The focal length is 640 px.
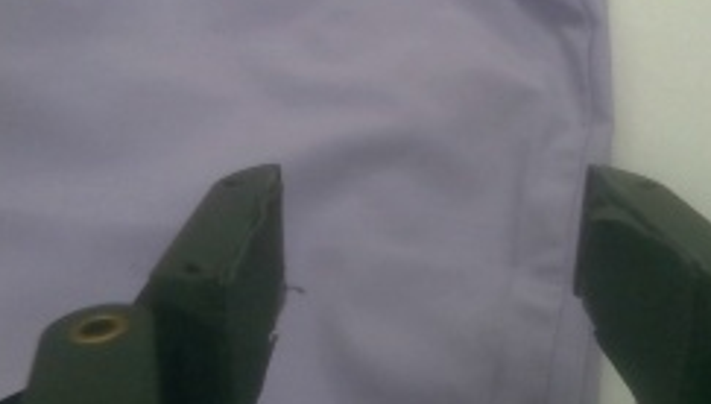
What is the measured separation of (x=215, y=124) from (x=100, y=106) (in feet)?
0.11

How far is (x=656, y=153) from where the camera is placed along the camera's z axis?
175 millimetres

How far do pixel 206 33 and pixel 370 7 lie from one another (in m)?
0.06

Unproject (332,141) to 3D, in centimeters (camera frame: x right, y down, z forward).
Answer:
(-0.6, -1.7, 18.2)

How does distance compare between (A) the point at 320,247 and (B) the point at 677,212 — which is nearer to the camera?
(B) the point at 677,212

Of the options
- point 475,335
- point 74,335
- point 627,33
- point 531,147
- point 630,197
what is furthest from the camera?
point 627,33

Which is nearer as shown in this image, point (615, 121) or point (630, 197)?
point (630, 197)

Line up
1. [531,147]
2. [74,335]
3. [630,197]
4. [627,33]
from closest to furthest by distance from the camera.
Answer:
[74,335] → [630,197] → [531,147] → [627,33]

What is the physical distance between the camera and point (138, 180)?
0.589ft

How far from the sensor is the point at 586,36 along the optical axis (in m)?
0.18

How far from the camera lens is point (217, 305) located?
0.232 feet

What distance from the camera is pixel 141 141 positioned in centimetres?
18.6

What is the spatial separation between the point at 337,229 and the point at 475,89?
0.06 meters

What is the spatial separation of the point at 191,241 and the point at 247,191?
0.02 m

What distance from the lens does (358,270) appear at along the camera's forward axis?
0.541ft

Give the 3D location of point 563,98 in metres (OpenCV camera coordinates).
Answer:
(0.061, -0.031, 0.184)

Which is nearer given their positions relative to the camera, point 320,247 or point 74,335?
point 74,335

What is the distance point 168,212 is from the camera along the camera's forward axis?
0.570ft

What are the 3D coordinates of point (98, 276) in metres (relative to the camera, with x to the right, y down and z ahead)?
(-0.065, 0.019, 0.165)

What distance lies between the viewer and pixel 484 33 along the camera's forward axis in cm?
19.6

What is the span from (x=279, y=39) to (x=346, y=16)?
0.02 metres

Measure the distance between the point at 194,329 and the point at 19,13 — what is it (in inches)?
6.56

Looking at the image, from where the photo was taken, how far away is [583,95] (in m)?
0.18
